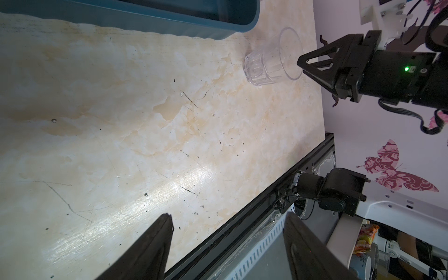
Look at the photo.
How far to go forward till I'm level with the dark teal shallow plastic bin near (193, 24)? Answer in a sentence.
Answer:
Along the tool axis, the dark teal shallow plastic bin near (193, 24) sits beyond the tool tip by 152mm.
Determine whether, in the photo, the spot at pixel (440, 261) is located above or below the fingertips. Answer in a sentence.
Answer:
In the photo, the spot at pixel (440, 261) is below the fingertips.
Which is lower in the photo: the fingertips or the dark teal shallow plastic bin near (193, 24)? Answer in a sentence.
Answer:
In the photo, the fingertips appear lower than the dark teal shallow plastic bin near (193, 24).
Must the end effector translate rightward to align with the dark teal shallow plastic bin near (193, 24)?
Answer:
no
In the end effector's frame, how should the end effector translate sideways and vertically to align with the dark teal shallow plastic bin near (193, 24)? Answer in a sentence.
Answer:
The alignment correction needed for the dark teal shallow plastic bin near (193, 24) in gripper coordinates is 35mm left and 111mm up.
